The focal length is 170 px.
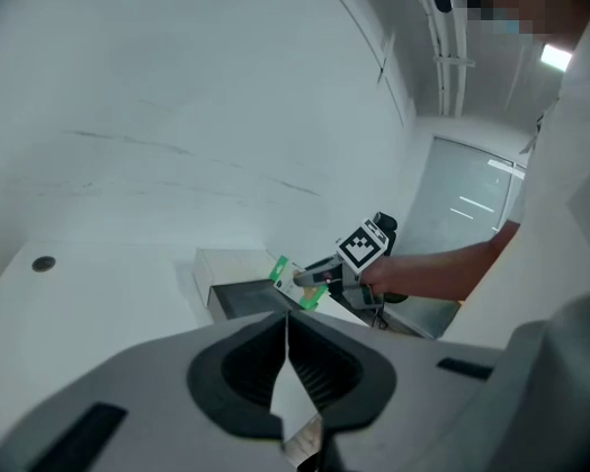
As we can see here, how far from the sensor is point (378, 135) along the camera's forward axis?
1.145 m

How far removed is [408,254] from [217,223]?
7.174 ft

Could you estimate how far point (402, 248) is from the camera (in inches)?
77.90

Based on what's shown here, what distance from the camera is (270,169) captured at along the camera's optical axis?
0.642 meters

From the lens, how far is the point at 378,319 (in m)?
1.796

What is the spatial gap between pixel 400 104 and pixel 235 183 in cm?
176.2

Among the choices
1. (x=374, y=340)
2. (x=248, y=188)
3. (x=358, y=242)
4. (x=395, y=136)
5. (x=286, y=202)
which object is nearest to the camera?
(x=374, y=340)

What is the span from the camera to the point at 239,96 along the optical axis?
0.428m

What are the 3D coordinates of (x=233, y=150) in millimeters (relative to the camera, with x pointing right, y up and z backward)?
(-202, 285, -505)

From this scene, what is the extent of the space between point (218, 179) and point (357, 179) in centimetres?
98.9

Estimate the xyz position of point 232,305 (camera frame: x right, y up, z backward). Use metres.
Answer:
(-0.119, -0.136, -0.303)

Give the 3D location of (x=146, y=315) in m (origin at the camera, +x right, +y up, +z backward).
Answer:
(-0.274, -0.154, -0.238)

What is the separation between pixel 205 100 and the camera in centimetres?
37.1

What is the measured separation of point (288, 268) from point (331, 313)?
0.216 metres

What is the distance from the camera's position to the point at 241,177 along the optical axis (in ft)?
1.871

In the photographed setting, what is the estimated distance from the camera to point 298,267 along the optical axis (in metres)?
0.372

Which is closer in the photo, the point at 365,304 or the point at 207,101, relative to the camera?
the point at 365,304

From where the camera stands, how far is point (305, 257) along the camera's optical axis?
110.4 centimetres

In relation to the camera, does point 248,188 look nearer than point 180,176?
No

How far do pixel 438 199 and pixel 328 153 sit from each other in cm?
173.9

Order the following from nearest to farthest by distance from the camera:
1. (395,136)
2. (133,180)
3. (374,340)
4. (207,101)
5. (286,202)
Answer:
1. (374,340)
2. (133,180)
3. (207,101)
4. (286,202)
5. (395,136)

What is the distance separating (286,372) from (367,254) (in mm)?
250

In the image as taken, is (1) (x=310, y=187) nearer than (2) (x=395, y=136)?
Yes
